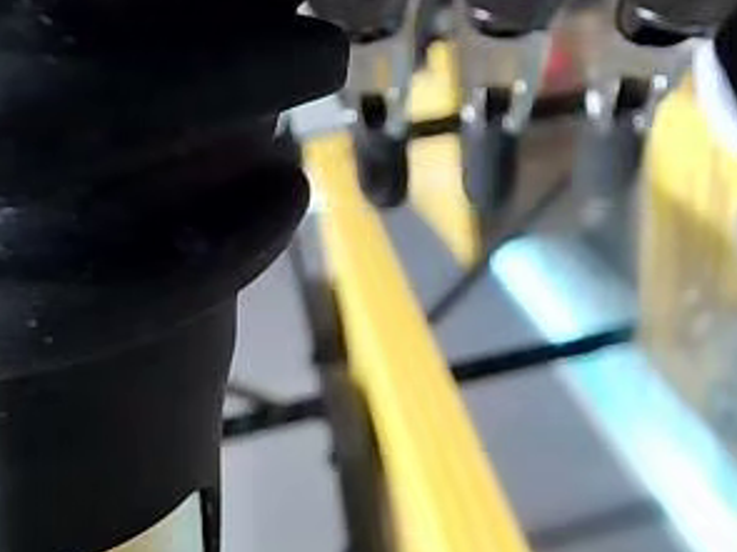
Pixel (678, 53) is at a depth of 14.8 centimetres.
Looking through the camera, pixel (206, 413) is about 8.2 centimetres away.
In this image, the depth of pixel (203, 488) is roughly 8.7 centimetres.
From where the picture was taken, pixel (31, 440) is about 6.8 centimetres away.
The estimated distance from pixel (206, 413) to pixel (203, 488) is 1.1 centimetres.
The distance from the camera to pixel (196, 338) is 7.5 centimetres.
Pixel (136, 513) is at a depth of 7.9 centimetres.
